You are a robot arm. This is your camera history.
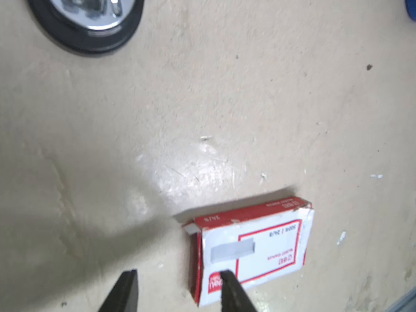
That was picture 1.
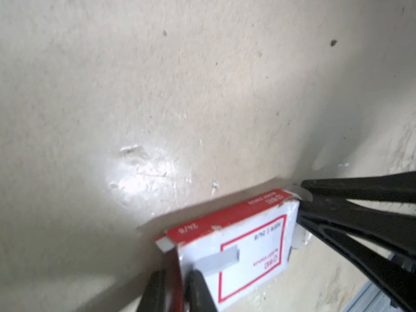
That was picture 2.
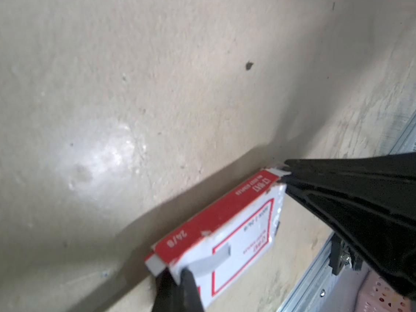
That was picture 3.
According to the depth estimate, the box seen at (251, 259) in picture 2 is 12 centimetres from the camera.
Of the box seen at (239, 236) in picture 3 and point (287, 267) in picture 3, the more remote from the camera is point (287, 267) in picture 3.
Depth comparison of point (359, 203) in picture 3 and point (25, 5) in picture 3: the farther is point (359, 203) in picture 3.
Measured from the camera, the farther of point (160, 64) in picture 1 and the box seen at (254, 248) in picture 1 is the box seen at (254, 248) in picture 1.
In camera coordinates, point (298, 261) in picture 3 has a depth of 24 centimetres.
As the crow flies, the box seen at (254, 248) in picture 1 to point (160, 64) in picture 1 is 10 centimetres.
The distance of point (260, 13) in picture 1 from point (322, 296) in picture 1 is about 19 centimetres.
